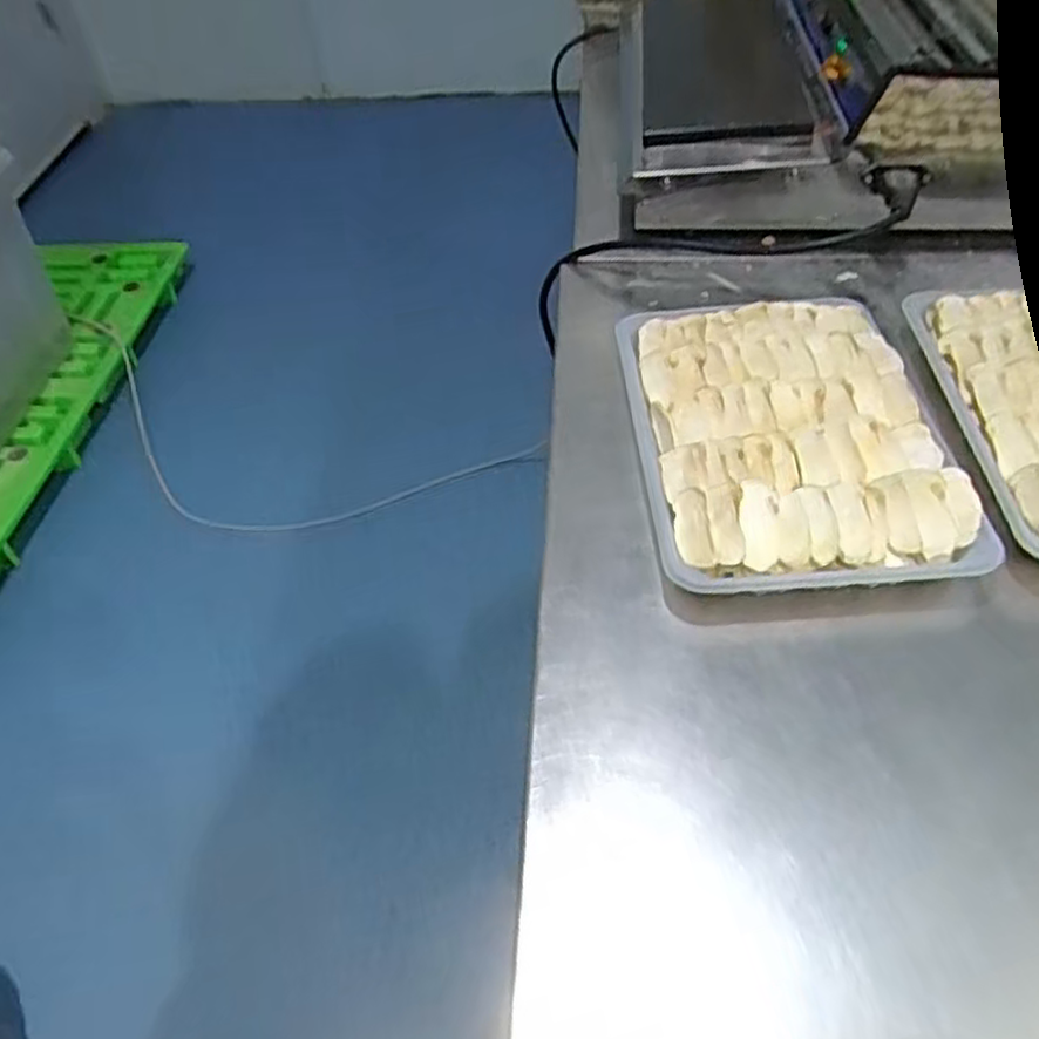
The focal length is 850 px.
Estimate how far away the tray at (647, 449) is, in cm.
49.0
